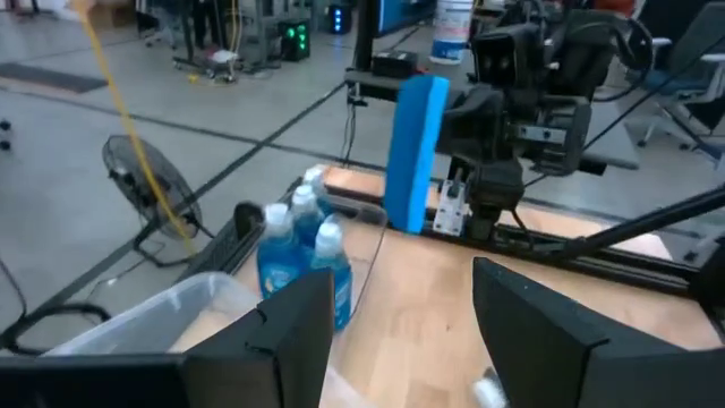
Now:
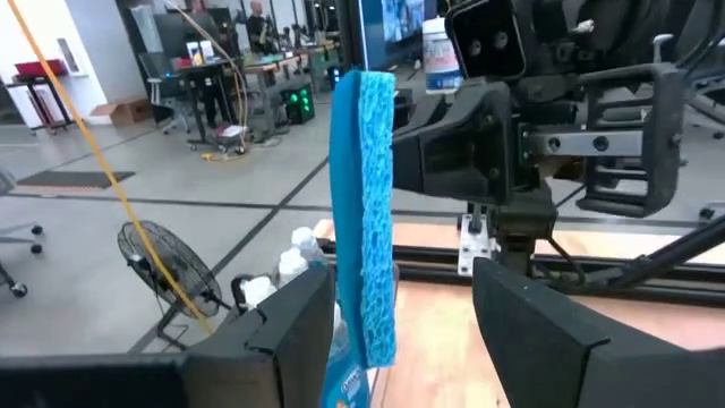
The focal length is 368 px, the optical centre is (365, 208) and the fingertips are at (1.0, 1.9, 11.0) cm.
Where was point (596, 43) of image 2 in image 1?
[566, 74]
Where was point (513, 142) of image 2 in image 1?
[501, 127]
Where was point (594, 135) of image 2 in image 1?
[544, 129]
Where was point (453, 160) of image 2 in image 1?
[464, 132]
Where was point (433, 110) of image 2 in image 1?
[456, 98]
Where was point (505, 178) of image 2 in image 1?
[492, 149]
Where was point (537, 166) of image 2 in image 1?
[512, 144]
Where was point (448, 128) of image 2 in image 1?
[464, 113]
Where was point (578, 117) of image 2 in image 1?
[539, 118]
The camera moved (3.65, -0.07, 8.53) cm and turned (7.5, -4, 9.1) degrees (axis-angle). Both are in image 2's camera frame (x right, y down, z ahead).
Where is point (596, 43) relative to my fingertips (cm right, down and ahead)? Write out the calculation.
Same point in image 1: (566, 74)
Lens distortion: small
Corrected for the turn = (566, 74) rotated by (-7.5, 4, -9.1) degrees = (571, 91)
Shift in y = 91 - 43 = 48 px
Pixels from centre = 91 - 208 = -117 px
Depth = (focal length * move down - pixels from centre * move ahead) / shift = (368 * (-0.07) - (-117) * 8.53) / 48 = (-25.76 - (-998.01)) / 48 = 972.25 / 48 = 20.3 cm
Right of the camera ~ 13.0 cm
Down from the camera ~ -9.2 cm
From the fingertips = (right, down, depth) - fingertips = (13.0, -9.2, 20.3) - (1.0, 1.9, 11.0) = (12.0, -11.1, 9.3) cm
Would the fingertips close on that exact spot? no
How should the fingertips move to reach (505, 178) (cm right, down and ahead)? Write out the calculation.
Same point in image 1: (492, 149)
Lens distortion: small
Corrected for the turn = (492, 149) rotated by (-7.5, 4, -9.1) degrees = (512, 175)
Shift in x = 512 - 505 = 7 px, too small to triangulate
Depth by eye ~ 18.1 cm
Right of the camera = (x - centre x) * depth / focal length = (505 - 365) * 18.1 / 368 = 6.9 cm
Down from the camera = (y - centre y) * depth / focal length = (178 - 208) * 18.1 / 368 = -1.5 cm
From the fingertips = (right, down, depth) - fingertips = (6.9, -1.5, 18.1) - (1.0, 1.9, 11.0) = (5.9, -3.4, 7.1) cm
Would the fingertips close on that exact spot? no
